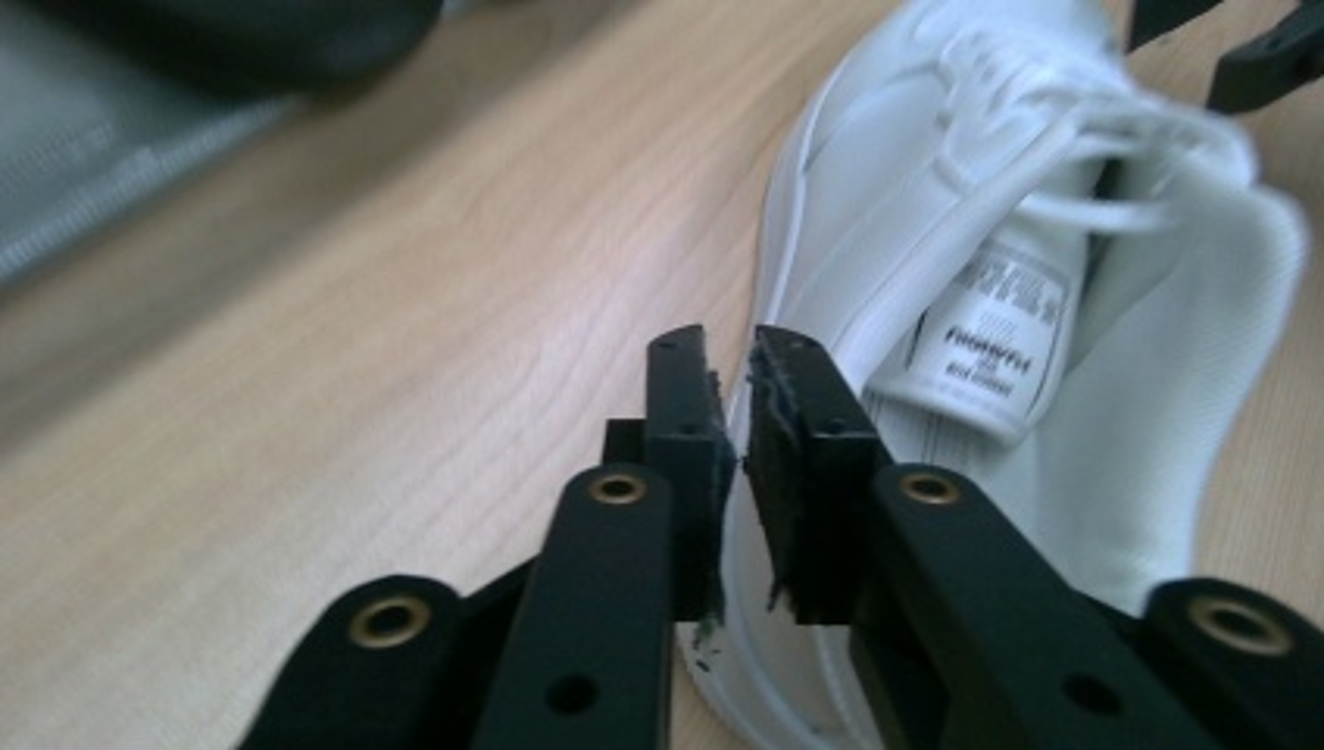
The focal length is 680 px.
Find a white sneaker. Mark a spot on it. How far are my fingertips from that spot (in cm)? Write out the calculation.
Where the fingertips would meet: at (722, 387), depth ≈ 11.2 cm
White sneaker: at (966, 120), depth ≈ 17.1 cm
Ahead = object depth - fingertip depth = 17.1 - 11.2 = 5.9 cm
Right of the fingertips ≈ 6.7 cm
Down from the fingertips ≈ -6.7 cm
Straight-line distance = √(ahead² + right² + down²) = √(5.9² + 6.7² + (-6.7)²) = 11.2 cm
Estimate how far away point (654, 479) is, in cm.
7.4
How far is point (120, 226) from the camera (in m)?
0.186
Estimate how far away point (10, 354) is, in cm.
16.7
